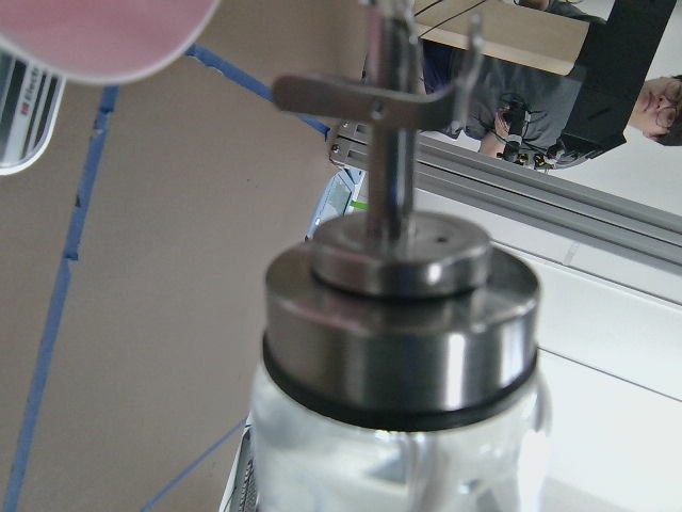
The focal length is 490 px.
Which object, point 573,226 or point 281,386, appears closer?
point 281,386

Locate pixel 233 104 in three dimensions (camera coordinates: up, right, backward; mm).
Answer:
(112, -81, -368)

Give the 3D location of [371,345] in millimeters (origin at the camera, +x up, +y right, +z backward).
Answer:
(-30, 10, -163)

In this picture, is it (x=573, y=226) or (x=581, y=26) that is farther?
(x=581, y=26)

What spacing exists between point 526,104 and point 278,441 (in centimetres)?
148.5

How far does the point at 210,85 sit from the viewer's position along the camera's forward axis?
0.332 m

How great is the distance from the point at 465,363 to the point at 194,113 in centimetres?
24.7

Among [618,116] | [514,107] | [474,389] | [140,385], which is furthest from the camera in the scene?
[514,107]

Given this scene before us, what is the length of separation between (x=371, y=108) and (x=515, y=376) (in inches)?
4.63

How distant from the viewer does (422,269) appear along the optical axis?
173 millimetres

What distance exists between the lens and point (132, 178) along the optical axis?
11.40 inches

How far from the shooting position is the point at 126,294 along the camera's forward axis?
0.324m

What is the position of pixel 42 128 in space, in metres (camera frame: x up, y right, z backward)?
(0.050, -0.120, -0.196)

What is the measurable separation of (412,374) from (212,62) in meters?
0.256

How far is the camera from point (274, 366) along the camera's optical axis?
0.628 ft

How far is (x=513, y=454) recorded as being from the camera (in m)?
0.203

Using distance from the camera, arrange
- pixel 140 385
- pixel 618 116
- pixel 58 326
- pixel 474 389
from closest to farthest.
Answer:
pixel 474 389, pixel 58 326, pixel 140 385, pixel 618 116

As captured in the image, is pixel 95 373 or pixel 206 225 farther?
pixel 206 225

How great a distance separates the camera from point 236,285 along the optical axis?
494mm

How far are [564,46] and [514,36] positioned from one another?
11.3 cm

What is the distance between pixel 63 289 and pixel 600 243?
51.5cm

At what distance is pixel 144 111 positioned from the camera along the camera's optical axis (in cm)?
27.9

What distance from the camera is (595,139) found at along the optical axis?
3.635ft
